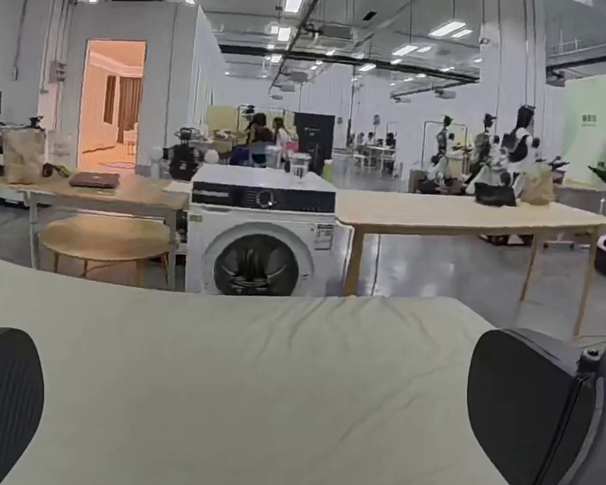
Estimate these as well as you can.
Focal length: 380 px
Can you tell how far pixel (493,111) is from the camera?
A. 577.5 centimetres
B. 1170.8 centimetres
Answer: A
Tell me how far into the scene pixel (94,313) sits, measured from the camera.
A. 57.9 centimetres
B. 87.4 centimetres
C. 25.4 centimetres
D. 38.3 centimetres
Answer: B
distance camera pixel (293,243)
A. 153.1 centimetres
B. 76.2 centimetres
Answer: A
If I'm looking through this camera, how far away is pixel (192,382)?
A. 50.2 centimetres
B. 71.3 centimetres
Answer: B
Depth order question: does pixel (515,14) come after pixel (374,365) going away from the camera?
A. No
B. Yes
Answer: B
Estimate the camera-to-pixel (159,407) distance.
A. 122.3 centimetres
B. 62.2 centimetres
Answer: B
